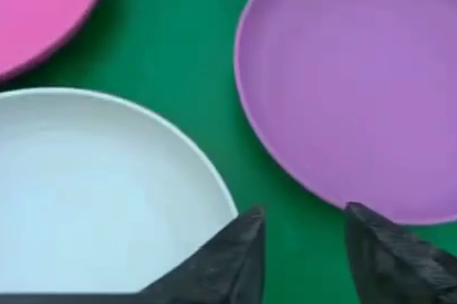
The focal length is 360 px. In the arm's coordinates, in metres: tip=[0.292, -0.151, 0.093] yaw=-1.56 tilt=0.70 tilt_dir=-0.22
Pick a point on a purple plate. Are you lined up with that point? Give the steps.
Purple plate: pixel (391, 79)
Where the gripper would land if lowered vertically: (258, 248)
Error right in the picture ~ 0.088 m
Error up in the picture ~ 0.112 m
Picture right, in the arm's axes = (cos(yaw), sin(yaw)) = (cos(-1.56), sin(-1.56)) = (0.011, -1.000)
Picture up, in the arm's axes = (-sin(yaw), cos(yaw)) = (1.000, 0.011)
Move = error right * picture right + error up * picture up = 0.088 * (0.011, -1.000) + 0.112 * (1.000, 0.011) = (0.113, -0.087) m
Goal = tip + move = (0.292, -0.151) + (0.113, -0.087) = (0.405, -0.238) m
Distance to move = sqrt(0.113**2 + (-0.087)**2) = 0.143 m
Lined up (within 0.02 m)? 0.143 >= 0.02, so no
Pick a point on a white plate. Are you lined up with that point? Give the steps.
White plate: pixel (47, 188)
Where the gripper would land if lowered vertically: (258, 248)
Error right in the picture ~ -0.115 m
Error up in the picture ~ 0.030 m
Picture right, in the arm's axes = (cos(yaw), sin(yaw)) = (cos(-1.56), sin(-1.56)) = (0.011, -1.000)
Picture up, in the arm's axes = (-sin(yaw), cos(yaw)) = (1.000, 0.011)
Move = error right * picture right + error up * picture up = -0.115 * (0.011, -1.000) + 0.030 * (1.000, 0.011) = (0.029, 0.115) m
Goal = tip + move = (0.292, -0.151) + (0.029, 0.115) = (0.321, -0.036) m
Distance to move = sqrt(0.029**2 + 0.115**2) = 0.119 m
Lined up (within 0.02 m)? 0.119 >= 0.02, so no
